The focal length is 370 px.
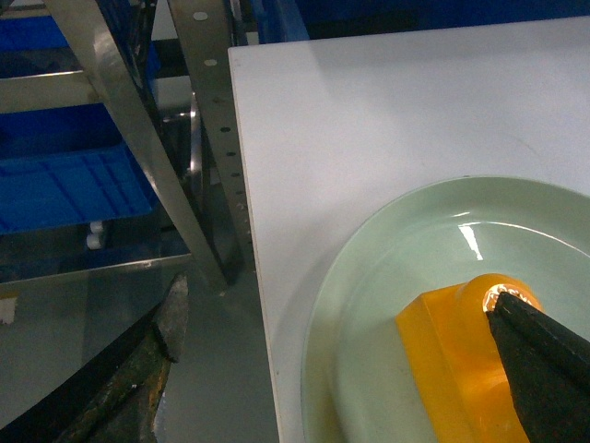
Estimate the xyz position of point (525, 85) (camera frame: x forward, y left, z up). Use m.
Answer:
(0.233, -0.142, 0.093)

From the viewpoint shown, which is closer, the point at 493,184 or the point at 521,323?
the point at 521,323

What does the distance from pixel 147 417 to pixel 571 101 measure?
278 mm

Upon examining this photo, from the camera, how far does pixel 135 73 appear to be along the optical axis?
33.5 cm

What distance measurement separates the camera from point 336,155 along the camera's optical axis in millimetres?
203

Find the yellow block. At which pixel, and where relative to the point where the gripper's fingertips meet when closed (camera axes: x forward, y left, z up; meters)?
(455, 359), offset (0.013, -0.038, -0.017)

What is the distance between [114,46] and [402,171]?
0.831 feet

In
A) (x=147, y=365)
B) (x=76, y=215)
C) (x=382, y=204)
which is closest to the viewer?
(x=147, y=365)

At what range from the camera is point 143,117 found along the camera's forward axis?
0.370m

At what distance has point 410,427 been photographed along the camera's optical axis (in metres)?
0.143

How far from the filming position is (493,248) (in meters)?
0.177

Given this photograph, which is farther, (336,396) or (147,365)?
(336,396)

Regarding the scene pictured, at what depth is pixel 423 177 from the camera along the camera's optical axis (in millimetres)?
197

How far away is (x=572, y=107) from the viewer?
22.7 cm

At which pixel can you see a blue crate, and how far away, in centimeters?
(64, 188), 62.2 centimeters

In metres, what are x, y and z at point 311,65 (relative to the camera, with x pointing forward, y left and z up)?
(0.233, -0.006, 0.104)

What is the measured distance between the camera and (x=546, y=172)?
7.95 inches

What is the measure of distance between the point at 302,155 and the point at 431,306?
112 millimetres

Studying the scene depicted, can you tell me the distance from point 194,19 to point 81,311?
30.91 inches
